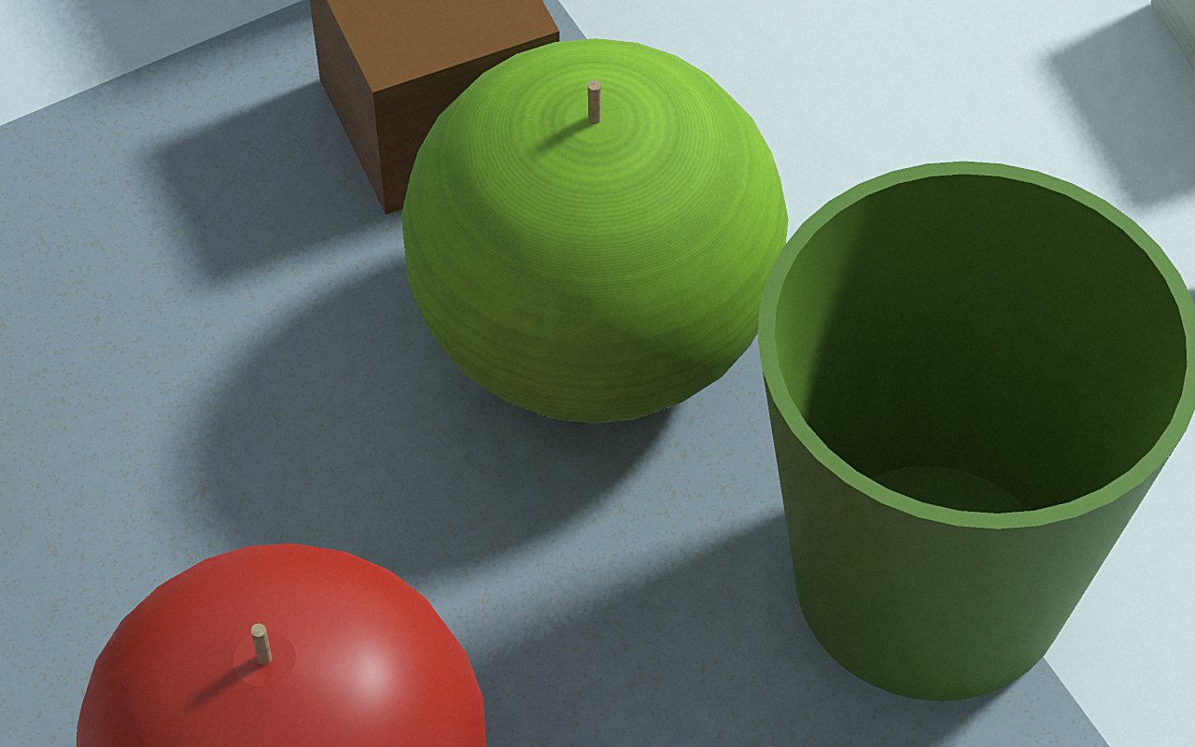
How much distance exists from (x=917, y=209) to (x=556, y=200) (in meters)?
0.068

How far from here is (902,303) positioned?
531 millimetres

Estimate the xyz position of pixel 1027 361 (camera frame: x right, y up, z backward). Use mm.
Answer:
(83, 2, -539)

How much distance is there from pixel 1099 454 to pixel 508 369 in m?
0.115

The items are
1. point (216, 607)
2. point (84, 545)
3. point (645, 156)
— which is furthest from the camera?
point (84, 545)

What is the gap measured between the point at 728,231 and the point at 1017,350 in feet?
0.199

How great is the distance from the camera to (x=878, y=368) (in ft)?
1.782

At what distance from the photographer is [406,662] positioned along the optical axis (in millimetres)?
480

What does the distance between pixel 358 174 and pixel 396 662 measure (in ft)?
0.551

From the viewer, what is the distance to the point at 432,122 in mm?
592

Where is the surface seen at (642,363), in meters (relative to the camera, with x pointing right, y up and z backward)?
(0.009, 0.002, -0.536)

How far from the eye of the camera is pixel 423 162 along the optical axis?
1.804 ft

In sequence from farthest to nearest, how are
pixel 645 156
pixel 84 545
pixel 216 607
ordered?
pixel 84 545 > pixel 645 156 > pixel 216 607

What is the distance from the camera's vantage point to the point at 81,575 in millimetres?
560

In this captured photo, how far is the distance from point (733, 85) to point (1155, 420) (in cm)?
16.7

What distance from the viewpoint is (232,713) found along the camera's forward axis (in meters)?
0.468

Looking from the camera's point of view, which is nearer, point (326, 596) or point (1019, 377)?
point (326, 596)

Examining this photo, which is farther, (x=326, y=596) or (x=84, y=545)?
(x=84, y=545)

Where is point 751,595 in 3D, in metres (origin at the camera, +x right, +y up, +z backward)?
(0.031, -0.045, -0.557)

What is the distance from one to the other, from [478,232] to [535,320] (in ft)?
0.066

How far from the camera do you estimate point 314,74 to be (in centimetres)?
63.3

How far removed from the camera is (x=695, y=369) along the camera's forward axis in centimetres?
54.5
